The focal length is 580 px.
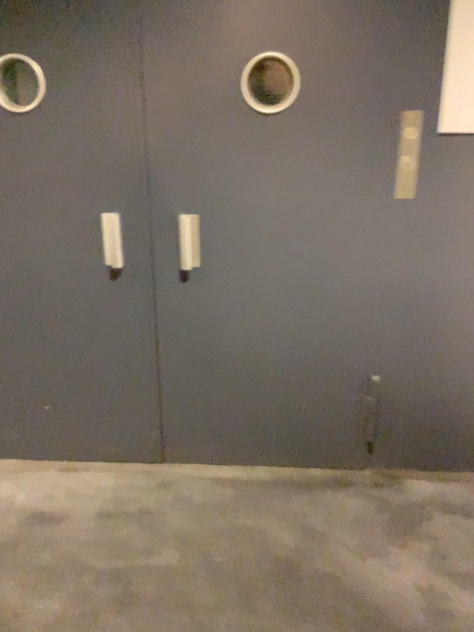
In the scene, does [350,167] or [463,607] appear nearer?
[463,607]

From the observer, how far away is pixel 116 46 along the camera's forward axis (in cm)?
196

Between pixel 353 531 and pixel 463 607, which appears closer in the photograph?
pixel 463 607

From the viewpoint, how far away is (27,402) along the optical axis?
2.48m

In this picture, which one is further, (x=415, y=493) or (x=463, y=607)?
(x=415, y=493)

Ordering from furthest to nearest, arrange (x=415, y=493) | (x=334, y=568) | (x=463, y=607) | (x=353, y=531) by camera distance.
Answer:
1. (x=415, y=493)
2. (x=353, y=531)
3. (x=334, y=568)
4. (x=463, y=607)

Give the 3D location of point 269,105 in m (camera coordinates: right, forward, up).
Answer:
(0.12, 2.01, 0.74)

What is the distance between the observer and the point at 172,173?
211 centimetres

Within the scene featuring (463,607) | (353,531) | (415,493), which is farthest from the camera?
(415,493)

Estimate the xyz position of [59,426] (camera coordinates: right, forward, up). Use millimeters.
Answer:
(-772, 2519, -481)

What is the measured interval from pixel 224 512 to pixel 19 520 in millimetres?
775

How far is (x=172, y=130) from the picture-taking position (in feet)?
6.73

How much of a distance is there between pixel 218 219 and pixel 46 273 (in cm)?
72

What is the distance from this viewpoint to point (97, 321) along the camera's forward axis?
2335 mm

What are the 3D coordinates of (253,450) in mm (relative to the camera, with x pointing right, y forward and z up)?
(72, 2526, -585)

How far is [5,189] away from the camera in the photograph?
7.07 feet

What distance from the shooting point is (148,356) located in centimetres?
238

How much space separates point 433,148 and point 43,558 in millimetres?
1983

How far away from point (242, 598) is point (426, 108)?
68.8 inches

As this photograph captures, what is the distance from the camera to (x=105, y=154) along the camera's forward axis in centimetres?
209

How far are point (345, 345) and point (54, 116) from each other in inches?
55.1

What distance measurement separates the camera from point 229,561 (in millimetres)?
2004

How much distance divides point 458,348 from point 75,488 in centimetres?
165
